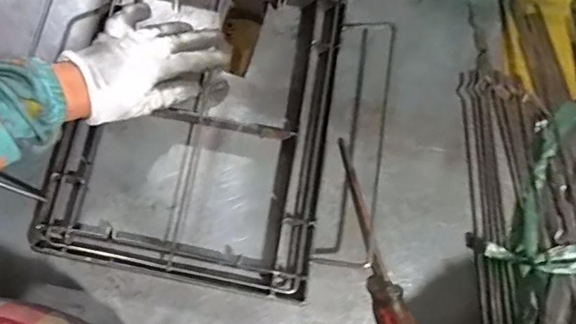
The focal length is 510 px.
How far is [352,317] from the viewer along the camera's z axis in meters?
0.46

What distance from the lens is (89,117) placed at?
415 mm

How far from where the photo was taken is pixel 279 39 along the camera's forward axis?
0.54m

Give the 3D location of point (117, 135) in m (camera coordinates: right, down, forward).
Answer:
(-0.162, -0.025, 0.464)

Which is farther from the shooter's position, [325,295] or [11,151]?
[325,295]

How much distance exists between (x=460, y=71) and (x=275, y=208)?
236 millimetres

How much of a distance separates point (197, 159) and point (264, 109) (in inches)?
3.34

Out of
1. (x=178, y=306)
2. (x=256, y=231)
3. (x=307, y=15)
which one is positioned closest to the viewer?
(x=178, y=306)

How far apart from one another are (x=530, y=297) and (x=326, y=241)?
0.17 m

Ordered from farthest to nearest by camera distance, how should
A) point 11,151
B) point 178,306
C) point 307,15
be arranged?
point 307,15, point 178,306, point 11,151

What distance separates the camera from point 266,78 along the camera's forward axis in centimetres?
52.4

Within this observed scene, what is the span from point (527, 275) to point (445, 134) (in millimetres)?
143

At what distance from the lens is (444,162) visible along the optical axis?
0.52m

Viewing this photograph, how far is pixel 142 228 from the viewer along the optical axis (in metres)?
0.45

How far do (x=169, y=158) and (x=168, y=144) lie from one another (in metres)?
0.01

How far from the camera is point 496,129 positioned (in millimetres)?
540

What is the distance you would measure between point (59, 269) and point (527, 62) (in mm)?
496

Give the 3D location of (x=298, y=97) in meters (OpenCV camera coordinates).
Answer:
(0.007, -0.063, 0.520)

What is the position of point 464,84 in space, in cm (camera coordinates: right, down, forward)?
(16.6, -7.4, 55.4)

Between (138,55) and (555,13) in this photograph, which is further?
(555,13)

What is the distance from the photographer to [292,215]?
467 mm

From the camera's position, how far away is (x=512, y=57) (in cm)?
57.4

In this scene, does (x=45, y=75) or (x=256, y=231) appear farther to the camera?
(x=256, y=231)
